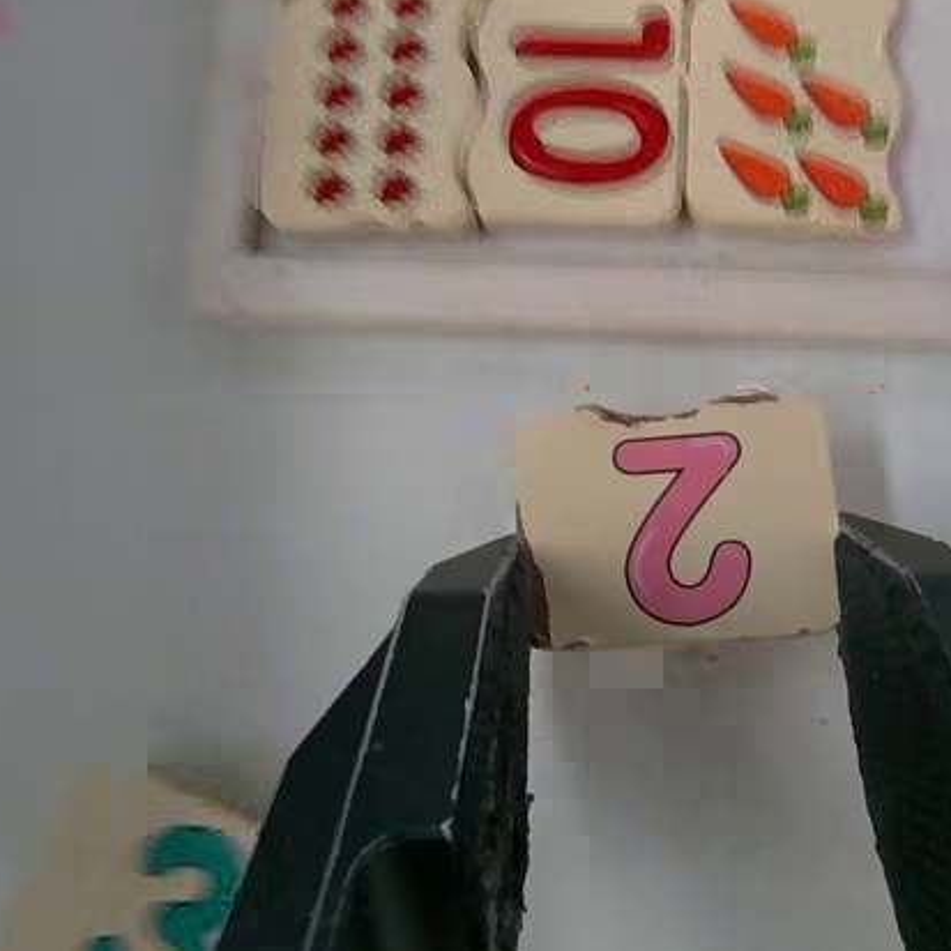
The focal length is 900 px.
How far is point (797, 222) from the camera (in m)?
0.11
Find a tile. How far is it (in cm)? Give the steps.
Location: (371, 90)
Endpoints: (268, 105), (477, 105)
Apparent size = 477 - 268 = 209 px
Physical size ~ 2.8 cm
Depth = focal length * physical size / apparent size = 900 * 2.8 / 209 = 12.1 cm
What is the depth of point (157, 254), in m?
0.12
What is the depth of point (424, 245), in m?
0.12
